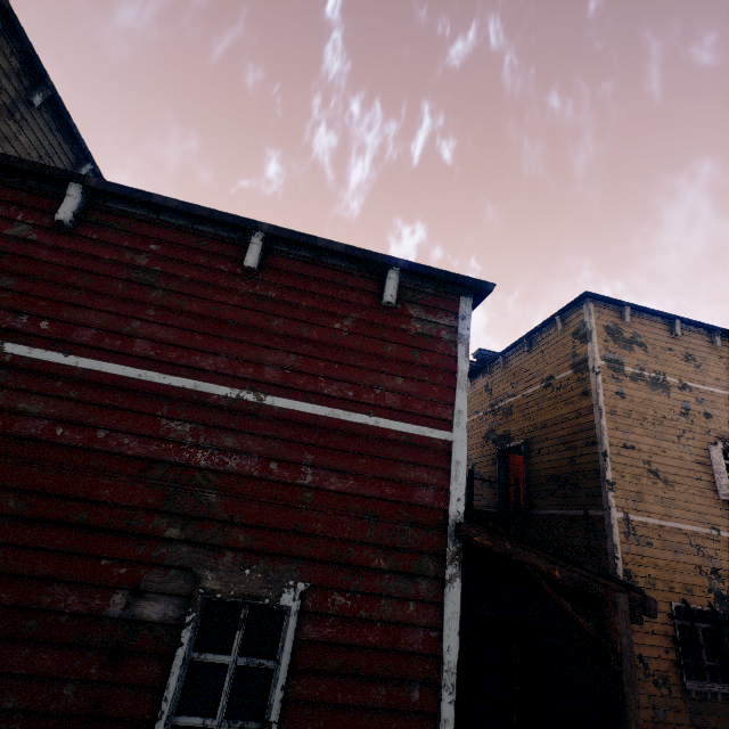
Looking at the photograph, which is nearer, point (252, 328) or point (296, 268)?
point (252, 328)

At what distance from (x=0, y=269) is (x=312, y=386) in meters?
3.56

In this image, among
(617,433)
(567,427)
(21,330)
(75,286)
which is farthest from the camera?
(567,427)

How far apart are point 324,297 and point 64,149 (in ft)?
27.9

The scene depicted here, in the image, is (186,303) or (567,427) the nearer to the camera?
(186,303)

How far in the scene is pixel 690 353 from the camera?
1108cm

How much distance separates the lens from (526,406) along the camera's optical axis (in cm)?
1286

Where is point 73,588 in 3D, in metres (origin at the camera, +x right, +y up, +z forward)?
(-2.47, -1.90, 3.10)

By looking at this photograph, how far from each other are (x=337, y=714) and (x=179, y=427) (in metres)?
2.96

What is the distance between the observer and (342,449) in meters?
3.96

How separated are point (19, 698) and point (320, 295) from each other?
174 inches

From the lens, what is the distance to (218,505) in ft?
11.6

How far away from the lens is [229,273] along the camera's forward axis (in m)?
4.46

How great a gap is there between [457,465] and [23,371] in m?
4.60

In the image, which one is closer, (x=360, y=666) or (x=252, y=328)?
(x=360, y=666)

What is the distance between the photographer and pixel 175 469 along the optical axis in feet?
11.8

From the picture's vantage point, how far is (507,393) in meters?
14.3

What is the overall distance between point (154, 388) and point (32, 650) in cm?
226

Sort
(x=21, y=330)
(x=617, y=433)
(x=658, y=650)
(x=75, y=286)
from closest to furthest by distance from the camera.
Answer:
(x=21, y=330) < (x=75, y=286) < (x=658, y=650) < (x=617, y=433)

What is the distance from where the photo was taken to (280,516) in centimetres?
360

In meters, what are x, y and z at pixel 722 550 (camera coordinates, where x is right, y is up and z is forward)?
(8.78, -4.56, 8.93)

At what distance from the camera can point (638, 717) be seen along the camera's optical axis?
3.47 meters

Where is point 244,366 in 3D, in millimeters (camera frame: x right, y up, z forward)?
(-1346, -19, 4082)
